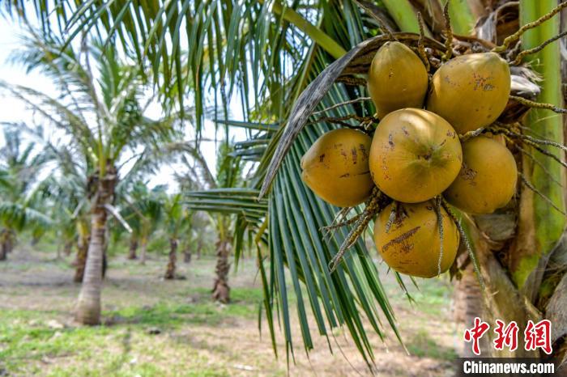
What's the length of the vector from the coconut with brown spots at (414, 155) to the coconut cluster at (421, 154) (cm)?
approx. 1.5 cm
If you measured straight from the spot at (548, 67) to the spot at (411, 226) with a ruler, what would you get (cm)?
approx. 52.0 cm
How much distance separates the camera from the coconut with brown spots at (414, 155) (cm)?
approx. 108.7 cm
What's the spatial distance between the spot at (436, 251) and the spot at (417, 139) (cm)?
approx. 23.5 cm
What distance is the coconut cluster from the camera at (cm)?
approx. 108.7 cm
Find the distance between the spot at (436, 251) and the camera. Give it in cm.
approx. 112.0 cm
In this picture, how far from the camera is the spot at (411, 226) (cm)?
approx. 111.7 cm
In this picture, how far from the camera is the spot at (548, 67) (cm)?
approx. 125.5 cm
